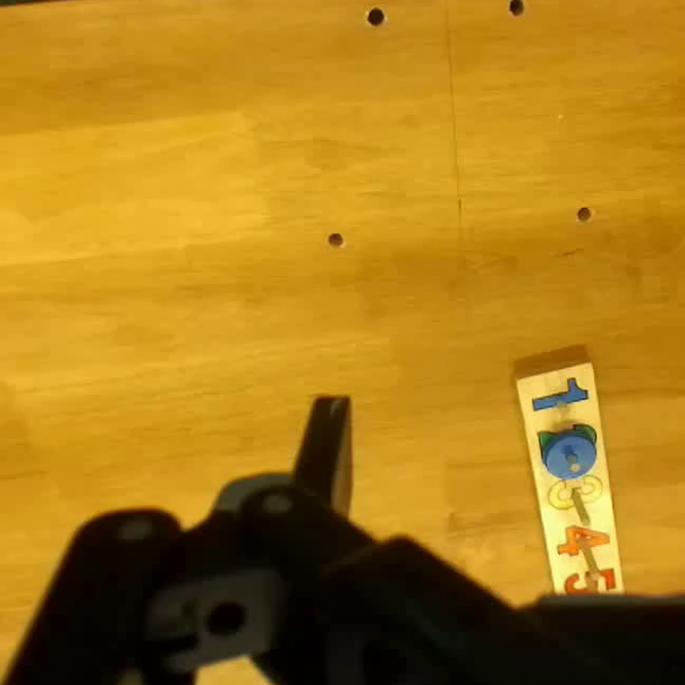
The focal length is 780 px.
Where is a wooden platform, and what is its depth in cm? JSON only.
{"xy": [561, 517], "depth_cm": 59.1}
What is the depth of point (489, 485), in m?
0.577
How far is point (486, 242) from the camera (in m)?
0.501
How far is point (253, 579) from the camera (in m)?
0.110
